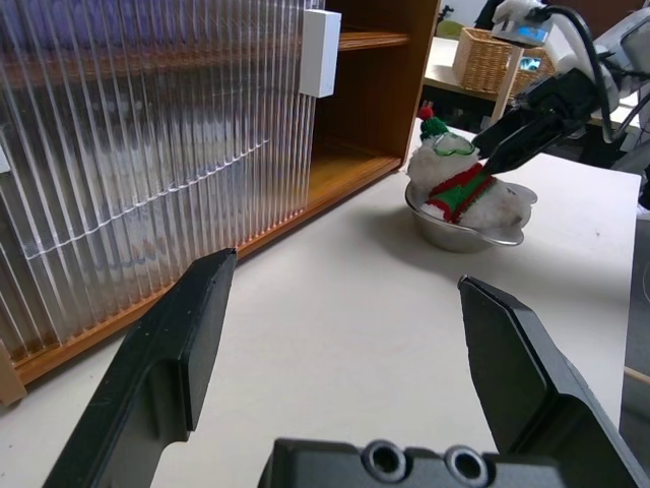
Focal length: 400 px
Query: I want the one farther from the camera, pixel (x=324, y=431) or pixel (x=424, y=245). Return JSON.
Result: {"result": "pixel (x=424, y=245)"}
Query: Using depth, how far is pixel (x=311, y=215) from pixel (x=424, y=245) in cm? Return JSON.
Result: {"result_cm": 11.4}
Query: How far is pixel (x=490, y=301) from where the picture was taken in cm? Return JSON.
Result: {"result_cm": 9.3}
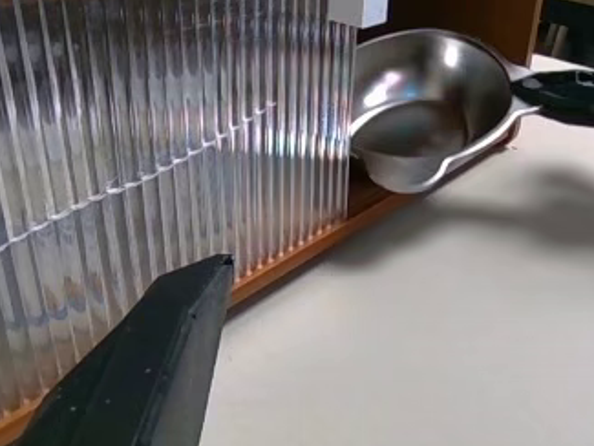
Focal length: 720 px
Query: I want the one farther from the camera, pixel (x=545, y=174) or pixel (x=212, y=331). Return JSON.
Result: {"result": "pixel (x=545, y=174)"}
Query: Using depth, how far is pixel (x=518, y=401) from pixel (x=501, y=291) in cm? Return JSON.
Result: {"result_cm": 8.4}
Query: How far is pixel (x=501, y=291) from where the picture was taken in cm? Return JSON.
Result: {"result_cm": 37.3}
